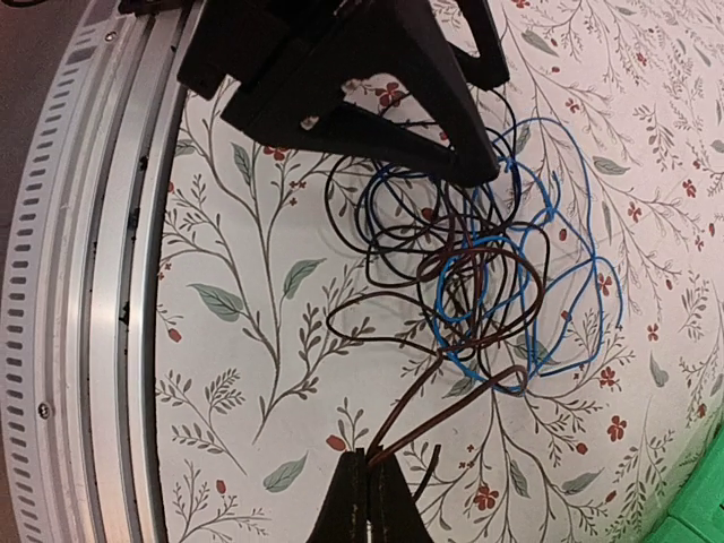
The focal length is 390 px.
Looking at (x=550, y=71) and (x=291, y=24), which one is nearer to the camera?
(x=291, y=24)

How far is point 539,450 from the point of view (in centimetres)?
19.0

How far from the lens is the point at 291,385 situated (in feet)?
0.625

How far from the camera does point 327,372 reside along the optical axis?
0.632ft

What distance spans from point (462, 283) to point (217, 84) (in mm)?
156

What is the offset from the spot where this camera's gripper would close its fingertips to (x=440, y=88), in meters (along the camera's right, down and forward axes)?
(0.018, -0.097, -0.006)

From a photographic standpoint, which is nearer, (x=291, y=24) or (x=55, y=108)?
(x=291, y=24)

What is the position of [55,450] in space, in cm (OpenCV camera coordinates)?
(-19.4, 11.5, 17.0)

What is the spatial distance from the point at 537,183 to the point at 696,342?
0.569 feet

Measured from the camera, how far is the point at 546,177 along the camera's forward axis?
0.721 feet

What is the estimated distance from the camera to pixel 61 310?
0.613 ft

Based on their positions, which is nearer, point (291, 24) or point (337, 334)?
point (291, 24)

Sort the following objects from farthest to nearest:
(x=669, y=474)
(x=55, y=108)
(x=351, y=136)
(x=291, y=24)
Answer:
(x=55, y=108)
(x=669, y=474)
(x=351, y=136)
(x=291, y=24)

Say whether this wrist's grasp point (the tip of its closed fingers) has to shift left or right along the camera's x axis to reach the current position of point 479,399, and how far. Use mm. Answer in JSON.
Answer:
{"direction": "right", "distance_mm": 61}

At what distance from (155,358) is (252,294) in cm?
6.7

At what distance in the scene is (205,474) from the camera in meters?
0.178

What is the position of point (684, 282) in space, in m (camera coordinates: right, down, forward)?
(0.235, 0.010, 0.214)

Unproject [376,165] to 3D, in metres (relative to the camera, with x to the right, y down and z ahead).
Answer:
(0.007, -0.058, 0.212)

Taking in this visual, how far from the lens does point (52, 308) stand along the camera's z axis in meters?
0.187

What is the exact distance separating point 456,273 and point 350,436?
4.07 inches

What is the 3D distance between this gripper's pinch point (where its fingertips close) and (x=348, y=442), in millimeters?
101

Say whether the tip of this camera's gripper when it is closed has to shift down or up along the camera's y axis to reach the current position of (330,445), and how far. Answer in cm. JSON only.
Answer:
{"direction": "down", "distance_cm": 3.9}

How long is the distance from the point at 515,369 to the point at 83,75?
0.364 m

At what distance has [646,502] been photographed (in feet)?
0.605

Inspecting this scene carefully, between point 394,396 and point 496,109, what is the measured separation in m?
0.187

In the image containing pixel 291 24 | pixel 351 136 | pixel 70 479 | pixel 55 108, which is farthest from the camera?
pixel 55 108

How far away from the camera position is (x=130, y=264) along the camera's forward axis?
19.7 centimetres
